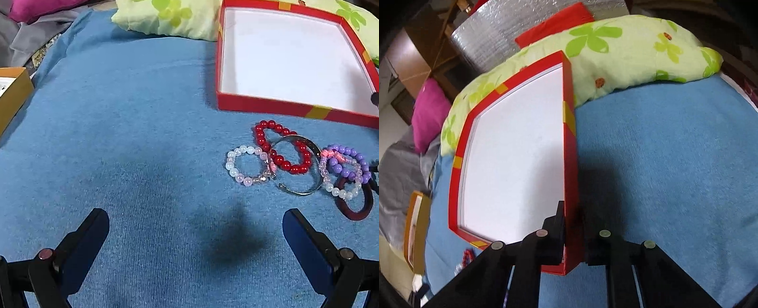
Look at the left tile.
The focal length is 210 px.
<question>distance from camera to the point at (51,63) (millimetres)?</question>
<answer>around 374 mm</answer>
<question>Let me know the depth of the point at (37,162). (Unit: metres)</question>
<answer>around 0.210 m</answer>
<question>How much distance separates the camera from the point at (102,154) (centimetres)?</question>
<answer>around 20.9 cm</answer>
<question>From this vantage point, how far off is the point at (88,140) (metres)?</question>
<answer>around 0.224 m</answer>
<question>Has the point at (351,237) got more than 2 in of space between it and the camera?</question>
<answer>yes</answer>
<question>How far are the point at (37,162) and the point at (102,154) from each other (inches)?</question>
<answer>around 4.0 in</answer>
